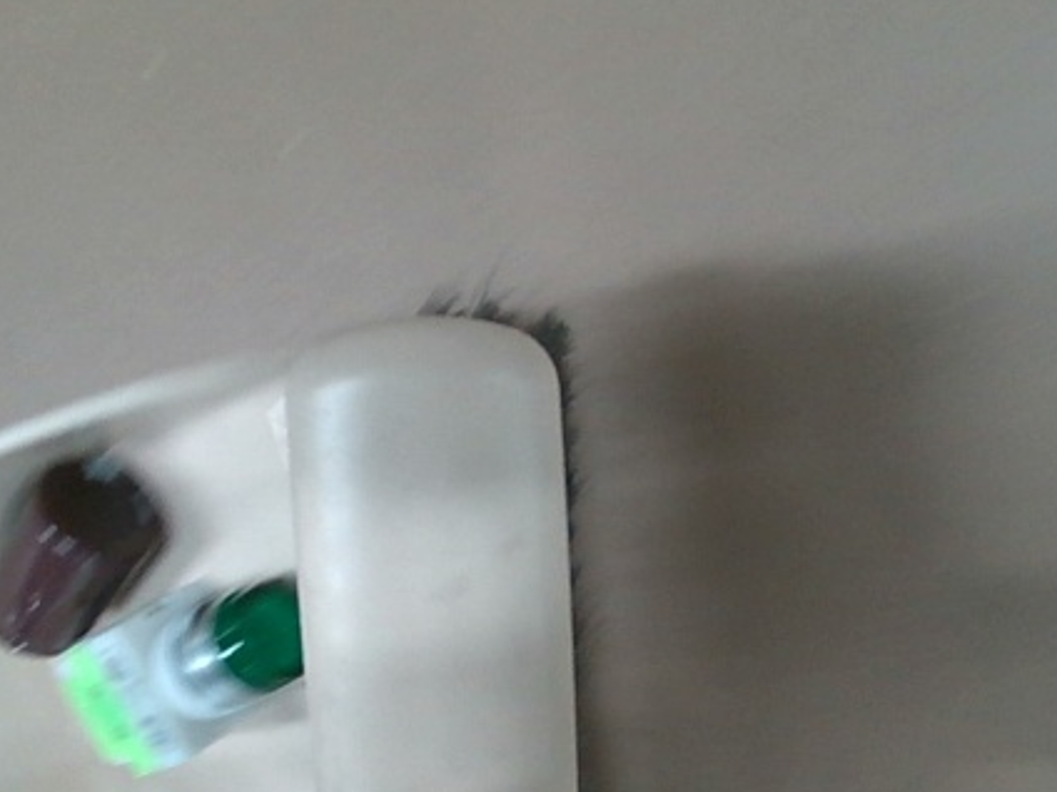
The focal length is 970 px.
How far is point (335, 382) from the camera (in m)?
0.14
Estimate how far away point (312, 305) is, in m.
0.24
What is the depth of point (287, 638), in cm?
24.0
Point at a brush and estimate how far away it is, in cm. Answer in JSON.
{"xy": [430, 653], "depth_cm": 13.9}
